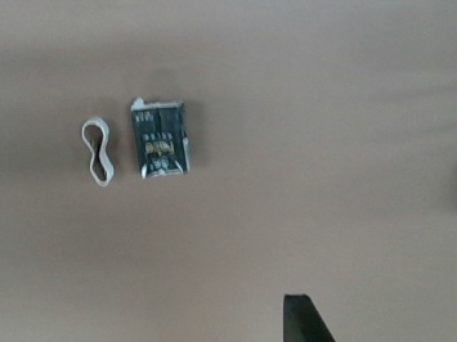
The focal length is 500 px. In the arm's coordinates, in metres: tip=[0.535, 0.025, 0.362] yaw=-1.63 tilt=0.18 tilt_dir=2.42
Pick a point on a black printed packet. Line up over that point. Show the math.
Black printed packet: pixel (160, 131)
Going straight down, the gripper lands at: (195, 92)
Error right in the picture ≈ -0.032 m
Error up in the picture ≈ -0.033 m
Picture right, in the arm's axes = (cos(yaw), sin(yaw)) = (cos(-1.63), sin(-1.63)) = (-0.059, -0.998)
Picture up, in the arm's axes = (-sin(yaw), cos(yaw)) = (0.998, -0.059)
Move = error right × picture right + error up × picture up = -0.032 × (-0.059, -0.998) + (-0.033) × (0.998, -0.059) = (-0.031, 0.034) m
New position = tip + move = (0.535, 0.025) + (-0.031, 0.034) = (0.504, 0.059) m
Length of the move = √((-0.031)² + 0.034²) = 0.046 m
Lined up to begin with (within 0.02 m)? 0.046 ≥ 0.02, so no
